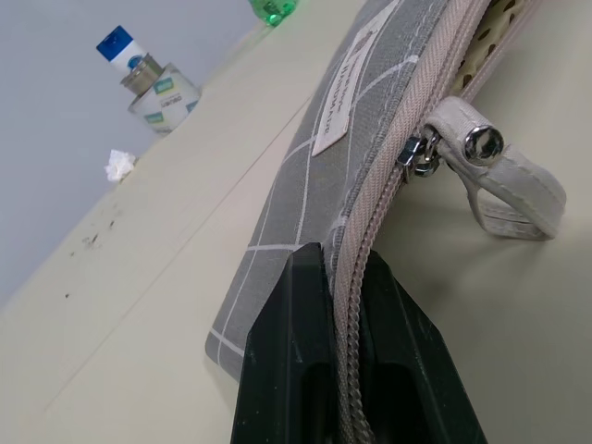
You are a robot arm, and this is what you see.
Q: The surface at 399,83 or the surface at 120,67, which one's closer?
A: the surface at 399,83
Q: Distance from camera to the surface at 450,80: does it exceed 3.7 cm?
A: yes
Q: In this picture, how far from the camera is the grid pouch at 370,148? A rough figure will do.
A: about 8 cm
Q: Is the surface at 203,199 out past 20 cm from the camera?
A: yes
Q: Please estimate how far the grid pouch at 370,148 lies from the surface at 271,265. A rough figure will do.
A: about 7 cm
